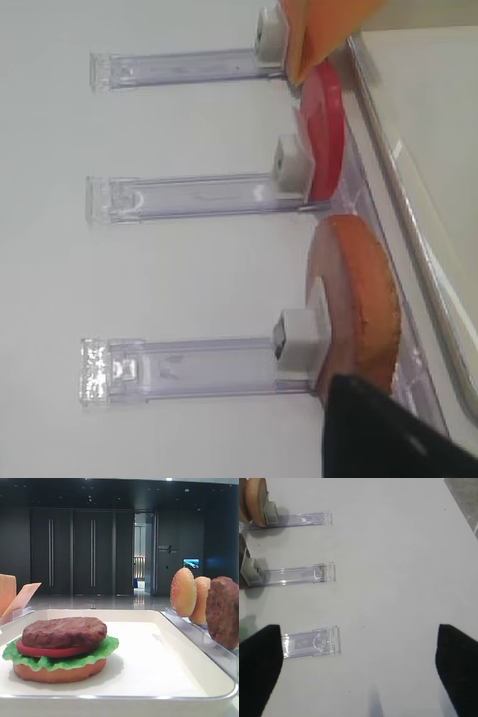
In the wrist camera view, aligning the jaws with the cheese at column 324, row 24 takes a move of 127 mm right and 65 mm up.
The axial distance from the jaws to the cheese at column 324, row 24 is 368 mm.
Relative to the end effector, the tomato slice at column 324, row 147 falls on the right.
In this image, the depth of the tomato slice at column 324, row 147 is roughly 357 mm.
